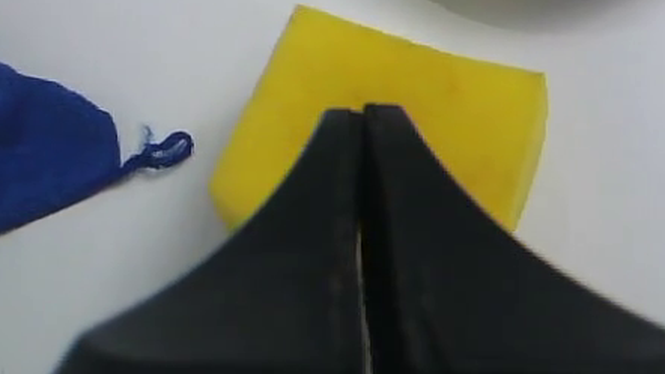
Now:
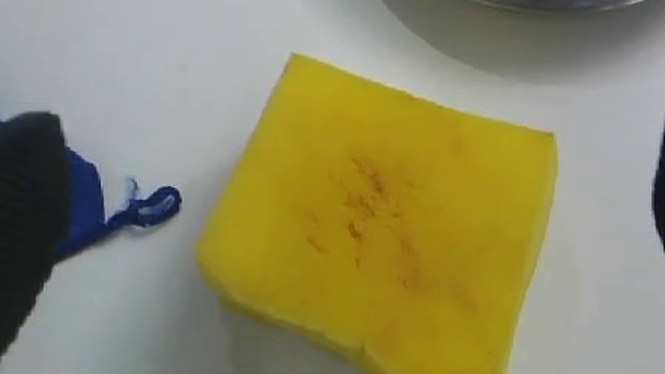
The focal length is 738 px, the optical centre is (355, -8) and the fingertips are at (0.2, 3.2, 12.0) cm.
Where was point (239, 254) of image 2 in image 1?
[250, 184]
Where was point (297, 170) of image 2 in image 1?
[302, 110]
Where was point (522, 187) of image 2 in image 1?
[513, 121]
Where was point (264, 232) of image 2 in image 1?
[272, 164]
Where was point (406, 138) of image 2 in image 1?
[406, 80]
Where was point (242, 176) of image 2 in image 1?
[252, 115]
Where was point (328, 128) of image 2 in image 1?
[332, 72]
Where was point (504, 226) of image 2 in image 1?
[495, 159]
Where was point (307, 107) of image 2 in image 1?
[312, 54]
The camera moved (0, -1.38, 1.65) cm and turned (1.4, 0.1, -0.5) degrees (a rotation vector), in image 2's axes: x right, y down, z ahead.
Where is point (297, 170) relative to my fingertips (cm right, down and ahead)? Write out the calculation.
Match in image 1: (302, 110)
Lens distortion: small
Without the rotation = (302, 110) rotated by (-1.4, -0.1, 0.5) degrees = (299, 128)
Shift in y = 128 - 170 = -42 px
Pixels from centre = 128 - (-8) = 136 px
Depth = (focal length * move down - pixels from centre * move ahead) / shift = (738 * (-1.38) - 136 * 1.65) / (-42) = (-1018.44 - 224.4) / (-42) = -1242.84 / (-42) = 29.6 cm
Right of the camera = (x - centre x) * depth / focal length = (297 - 355) * 29.6 / 738 = -2.3 cm
Down from the camera = (y - centre y) * depth / focal length = (170 - (-8)) * 29.6 / 738 = 7.1 cm
Offset = (right, down, depth) - fingertips = (-2.3, 7.1, 29.6) - (0.2, 3.2, 12.0) = (-2.5, 3.9, 17.6) cm
Would the fingertips close on that exact spot? no
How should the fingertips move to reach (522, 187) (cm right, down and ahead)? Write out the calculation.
Match in image 1: (513, 121)
Lens distortion: small
Without the rotation = (513, 121) rotated by (-1.4, -0.1, 0.5) degrees = (511, 141)
Shift in y = 141 - 187 = -46 px
Pixels from centre = 141 - (-8) = 149 px
Depth = (focal length * move down - pixels from centre * move ahead) / shift = (738 * (-1.38) - 149 * 1.65) / (-46) = (-1018.44 - 245.85) / (-46) = -1264.29 / (-46) = 27.5 cm
Right of the camera = (x - centre x) * depth / focal length = (522 - 355) * 27.5 / 738 = 6.2 cm
Down from the camera = (y - centre y) * depth / focal length = (187 - (-8)) * 27.5 / 738 = 7.3 cm
Offset = (right, down, depth) - fingertips = (6.2, 7.3, 27.5) - (0.2, 3.2, 12.0) = (6.0, 4.1, 15.5) cm
Would the fingertips close on that exact spot? no
